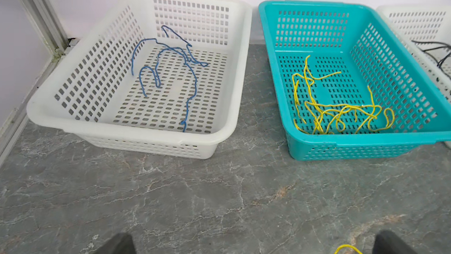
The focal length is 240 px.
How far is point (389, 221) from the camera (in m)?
0.356
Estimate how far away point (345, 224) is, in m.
0.348
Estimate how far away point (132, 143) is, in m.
0.334
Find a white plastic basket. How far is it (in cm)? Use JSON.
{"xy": [89, 101], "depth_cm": 39.0}
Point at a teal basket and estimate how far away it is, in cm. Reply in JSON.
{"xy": [344, 36], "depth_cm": 58.3}
